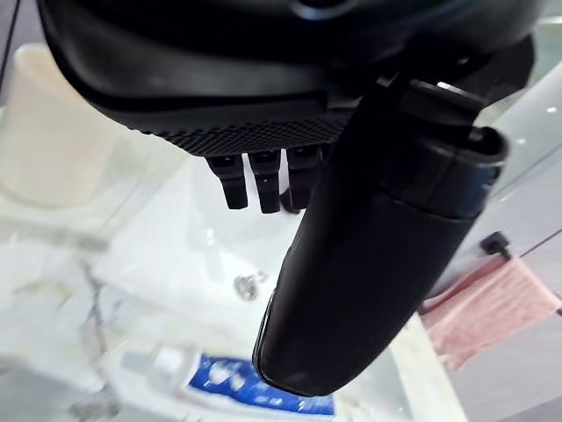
What is the distance between the camera and the spot at (x=49, y=271)? Use a full sentence.
Answer: The photo places the spot at (x=49, y=271) at a depth of 231 mm.
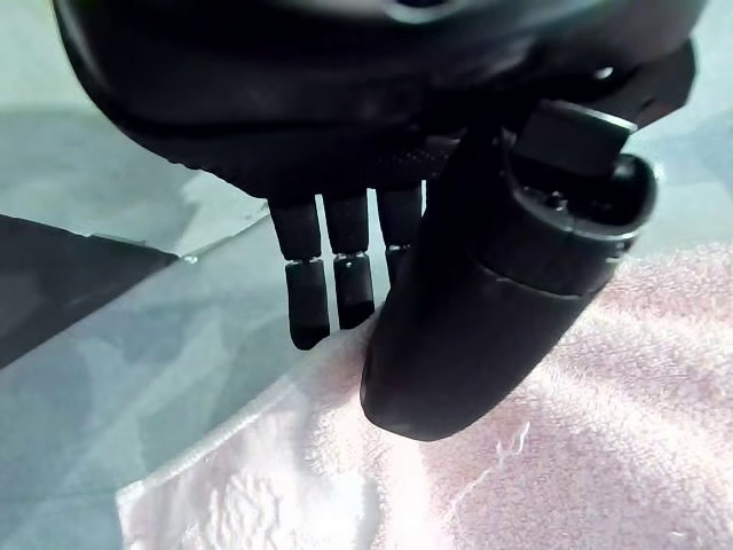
What is the distance between the camera and the spot at (x=45, y=179)? Use a full sentence.
Answer: The photo places the spot at (x=45, y=179) at a depth of 147 mm.
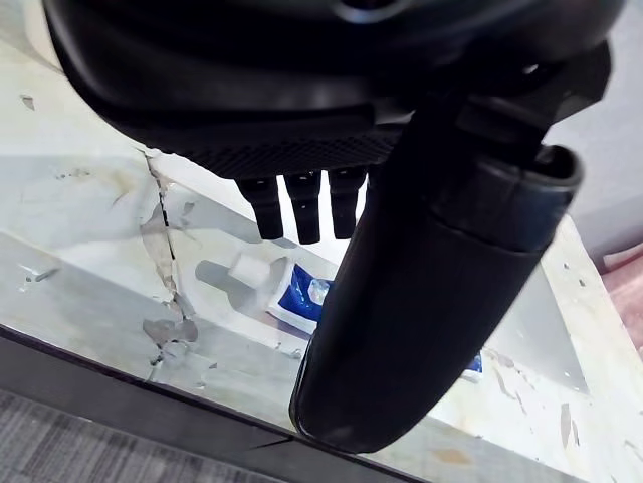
What is the distance between the camera and the spot at (x=66, y=286)? Use a full sentence.
Answer: The photo places the spot at (x=66, y=286) at a depth of 170 mm.
